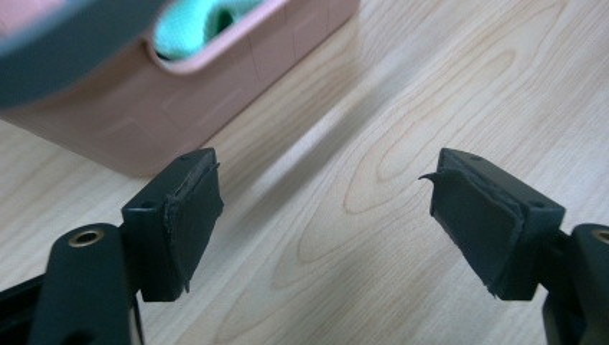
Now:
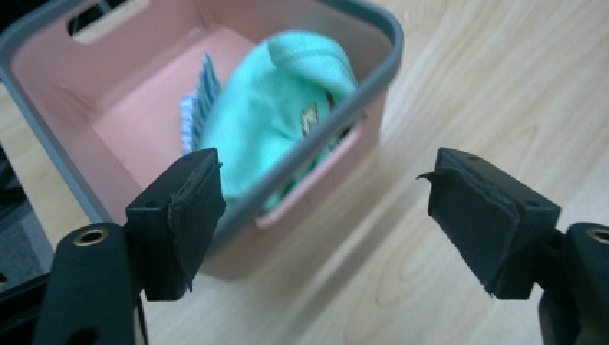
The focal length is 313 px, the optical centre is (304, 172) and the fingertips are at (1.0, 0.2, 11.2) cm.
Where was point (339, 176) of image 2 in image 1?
[304, 49]
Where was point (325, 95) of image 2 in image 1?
out of view
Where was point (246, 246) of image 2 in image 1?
[151, 109]
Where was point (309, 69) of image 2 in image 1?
out of view
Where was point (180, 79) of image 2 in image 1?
out of view
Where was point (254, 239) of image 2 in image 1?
[161, 92]
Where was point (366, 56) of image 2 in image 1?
out of view
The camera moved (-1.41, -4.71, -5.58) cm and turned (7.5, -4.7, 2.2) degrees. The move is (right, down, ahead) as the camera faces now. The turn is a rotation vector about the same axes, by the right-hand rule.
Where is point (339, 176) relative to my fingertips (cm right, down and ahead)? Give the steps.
Match in image 1: (304, 49)
Lens distortion: small
Corrected for the turn = (304, 49) rotated by (-7.5, 4.7, -2.2) degrees = (325, 94)
Parallax in y = 94 - 176 = -82 px
Pixels from centre = 94 - 172 = -78 px
Depth = (focal length × move down - pixels from centre × move ahead) / parallax = (313 × (-4.71) - (-78) × (-5.58)) / (-82) = (-1474.23 - 435.24) / (-82) = -1909.47 / (-82) = 23.3 cm
Right of the camera = (x - centre x) × depth / focal length = (339 - 304) × 23.3 / 313 = 2.6 cm
Down from the camera = (y - centre y) × depth / focal length = (176 - 172) × 23.3 / 313 = 0.3 cm
From the fingertips = (right, down, depth) - fingertips = (2.6, 0.3, 23.3) - (1.0, 0.2, 11.2) = (1.6, 0.1, 12.1) cm
Between the fingers? no
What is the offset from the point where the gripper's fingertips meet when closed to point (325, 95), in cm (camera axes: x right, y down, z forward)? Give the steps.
Match in image 1: out of view, so can't triangulate
Depth ≈ 22.8 cm
Right of the camera = (x - centre x) × depth / focal length = (325 - 304) × 22.8 / 313 = 1.5 cm
Down from the camera = (y - centre y) × depth / focal length = (95 - 172) × 22.8 / 313 = -5.6 cm
From the fingertips = (right, down, depth) - fingertips = (1.5, -5.6, 22.8) - (1.0, 0.2, 11.2) = (0.5, -5.8, 11.6) cm
Between the fingers? no
